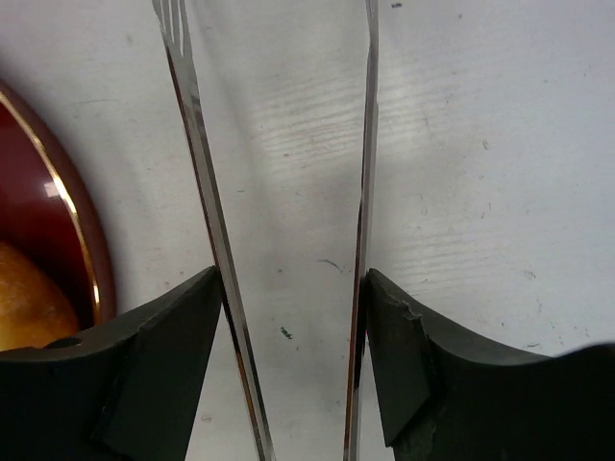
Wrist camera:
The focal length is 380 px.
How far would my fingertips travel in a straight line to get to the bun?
roughly 114mm
